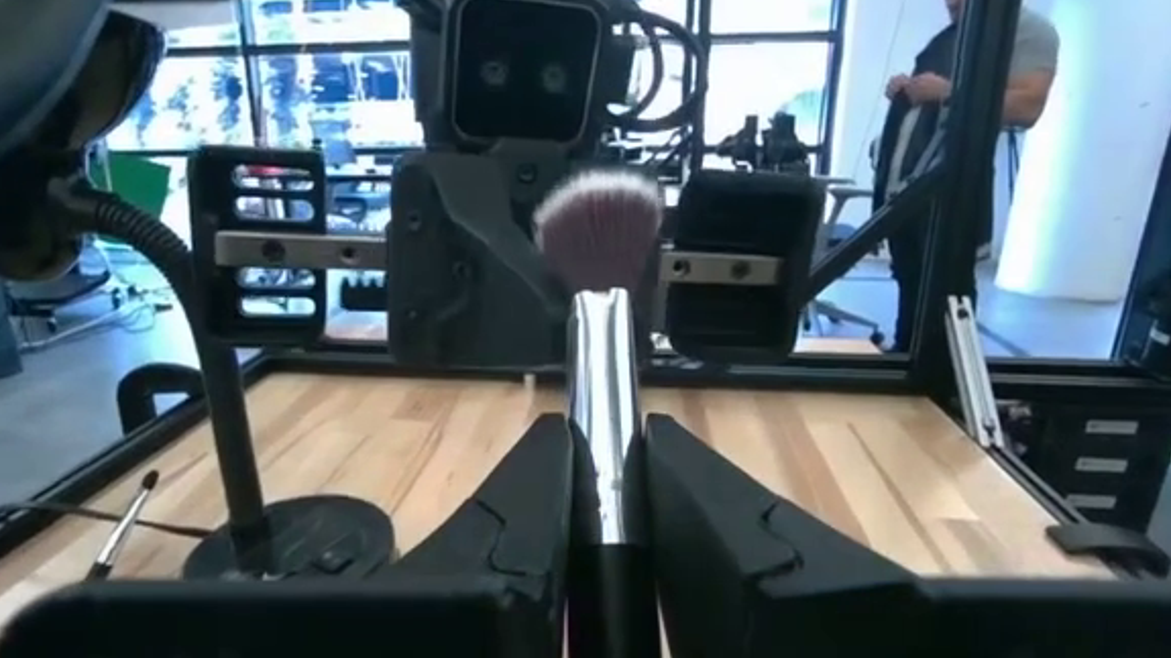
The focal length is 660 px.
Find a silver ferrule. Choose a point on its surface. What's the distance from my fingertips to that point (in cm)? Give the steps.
Where the fingertips would meet: at (609, 449), depth ~ 11.0 cm
Silver ferrule: at (605, 412), depth ~ 10.3 cm
Ahead = object depth - fingertip depth = 10.3 - 11.0 = -0.7 cm
Right of the fingertips ~ -0.1 cm
Down from the fingertips ~ -0.7 cm
Distance = sqrt(ahead**2 + right**2 + down**2) = sqrt((-0.7)**2 + (-0.1)**2 + (-0.7)**2) = 1.0 cm
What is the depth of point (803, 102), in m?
3.80
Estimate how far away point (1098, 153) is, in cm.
306.1
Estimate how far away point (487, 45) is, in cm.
19.9
